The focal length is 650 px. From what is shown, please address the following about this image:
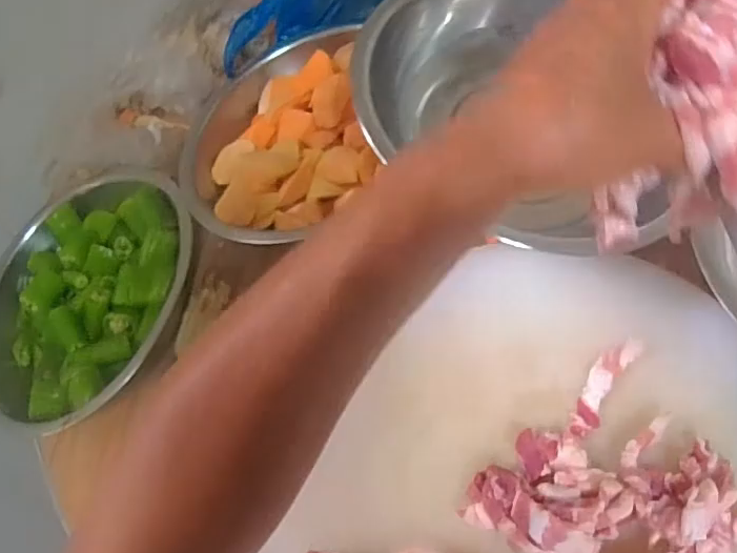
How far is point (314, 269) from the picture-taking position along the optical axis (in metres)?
0.227

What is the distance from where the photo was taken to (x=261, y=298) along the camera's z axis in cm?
23.4

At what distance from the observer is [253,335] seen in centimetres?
22.6

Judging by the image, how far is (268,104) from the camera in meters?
0.659

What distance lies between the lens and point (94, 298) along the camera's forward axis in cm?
56.3

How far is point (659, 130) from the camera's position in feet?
0.790

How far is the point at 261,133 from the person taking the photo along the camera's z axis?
2.154ft

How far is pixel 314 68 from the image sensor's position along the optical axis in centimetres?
63.6
